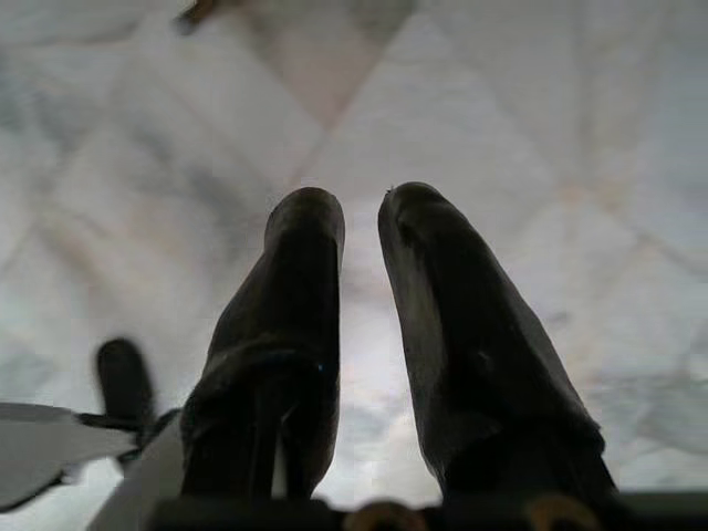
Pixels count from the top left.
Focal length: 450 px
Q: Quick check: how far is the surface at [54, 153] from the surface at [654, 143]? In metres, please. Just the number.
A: 1.015
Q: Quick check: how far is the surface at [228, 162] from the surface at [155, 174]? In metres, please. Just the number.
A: 0.110
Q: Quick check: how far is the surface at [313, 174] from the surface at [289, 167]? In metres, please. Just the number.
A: 0.038
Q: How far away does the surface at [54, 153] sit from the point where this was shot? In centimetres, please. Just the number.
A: 66.1
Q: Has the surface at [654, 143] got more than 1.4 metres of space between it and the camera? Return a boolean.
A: False
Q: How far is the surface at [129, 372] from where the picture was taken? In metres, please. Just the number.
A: 0.566
